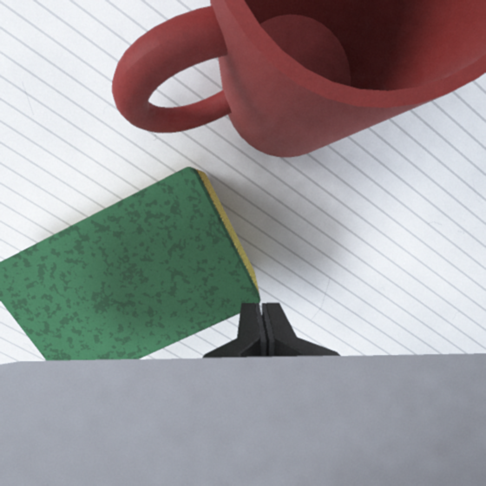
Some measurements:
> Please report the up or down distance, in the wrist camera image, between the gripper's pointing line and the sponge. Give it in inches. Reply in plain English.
Move 0.7 inches up.
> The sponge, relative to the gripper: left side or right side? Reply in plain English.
My answer: left.
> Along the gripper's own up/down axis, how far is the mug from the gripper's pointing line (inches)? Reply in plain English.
5.0 inches up in the tool frame.
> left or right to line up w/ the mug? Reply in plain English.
The mug? right.
